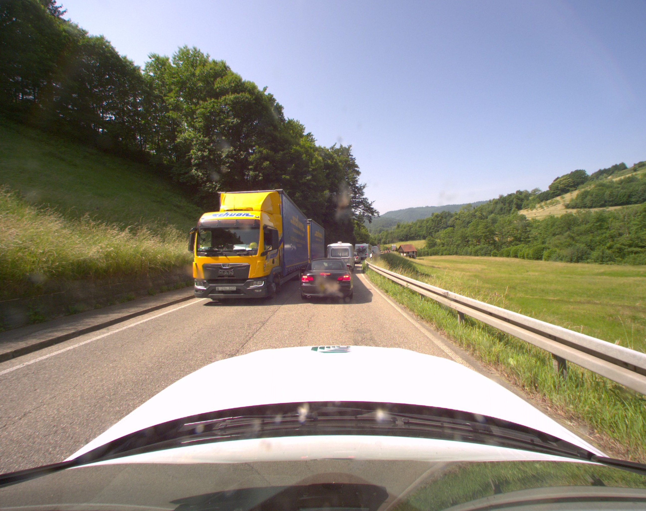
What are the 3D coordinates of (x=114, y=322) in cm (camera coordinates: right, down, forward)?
(-508, 160, 576)

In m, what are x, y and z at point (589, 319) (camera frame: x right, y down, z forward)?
(23.80, 5.82, 21.95)

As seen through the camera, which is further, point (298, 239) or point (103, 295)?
point (298, 239)

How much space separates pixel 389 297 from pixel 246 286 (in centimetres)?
473

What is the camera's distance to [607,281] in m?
37.6

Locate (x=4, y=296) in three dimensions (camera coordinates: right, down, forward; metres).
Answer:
(-6.77, 0.88, 5.07)

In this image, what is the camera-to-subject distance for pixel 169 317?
6.19 meters

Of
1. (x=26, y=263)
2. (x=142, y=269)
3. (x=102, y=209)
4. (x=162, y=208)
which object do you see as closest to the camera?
(x=26, y=263)

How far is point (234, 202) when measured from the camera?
9165 millimetres

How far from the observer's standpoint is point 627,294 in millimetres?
31557

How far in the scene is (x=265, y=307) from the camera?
7.07 metres

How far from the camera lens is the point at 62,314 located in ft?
19.8

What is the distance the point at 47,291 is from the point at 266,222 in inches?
218

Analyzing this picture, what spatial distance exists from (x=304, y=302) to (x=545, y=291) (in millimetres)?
43276

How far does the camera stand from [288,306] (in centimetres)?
715

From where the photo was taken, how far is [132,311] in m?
6.56

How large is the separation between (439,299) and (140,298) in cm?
934

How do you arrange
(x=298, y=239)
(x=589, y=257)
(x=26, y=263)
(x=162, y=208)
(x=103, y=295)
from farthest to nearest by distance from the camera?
1. (x=589, y=257)
2. (x=162, y=208)
3. (x=298, y=239)
4. (x=103, y=295)
5. (x=26, y=263)

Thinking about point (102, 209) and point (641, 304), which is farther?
point (641, 304)

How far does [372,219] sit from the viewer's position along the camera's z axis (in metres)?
72.8

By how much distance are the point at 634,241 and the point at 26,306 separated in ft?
368

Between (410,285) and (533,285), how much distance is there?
155ft

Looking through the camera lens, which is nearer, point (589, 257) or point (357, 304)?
point (357, 304)
